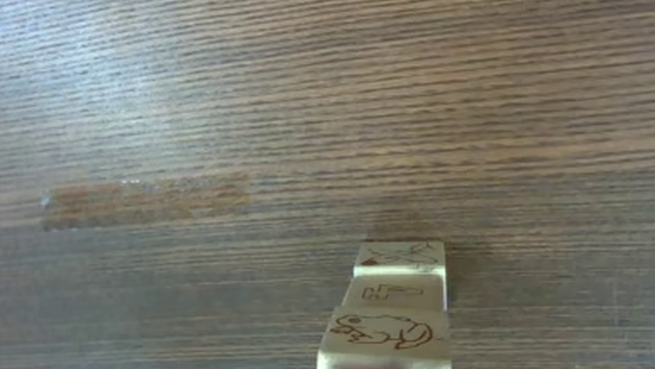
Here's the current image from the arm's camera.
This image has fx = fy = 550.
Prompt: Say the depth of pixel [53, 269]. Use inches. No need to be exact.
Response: 9 inches

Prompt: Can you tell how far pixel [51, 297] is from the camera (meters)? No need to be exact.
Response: 0.24 meters

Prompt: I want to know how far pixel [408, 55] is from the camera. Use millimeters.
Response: 194 millimeters

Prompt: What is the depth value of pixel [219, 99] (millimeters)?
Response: 209 millimeters

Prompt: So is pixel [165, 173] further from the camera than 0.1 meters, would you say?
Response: yes

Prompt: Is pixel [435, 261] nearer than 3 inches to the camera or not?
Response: no

